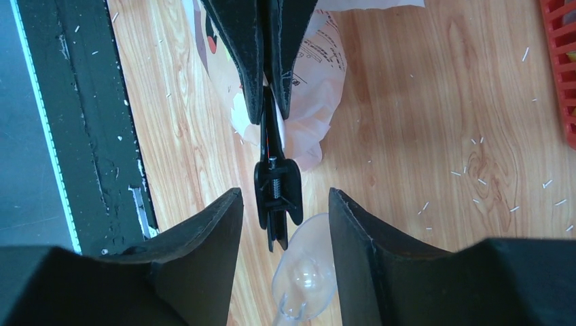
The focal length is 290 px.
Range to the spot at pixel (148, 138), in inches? ~13.7 inches
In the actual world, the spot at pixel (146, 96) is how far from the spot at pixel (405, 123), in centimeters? ~29.0 centimeters
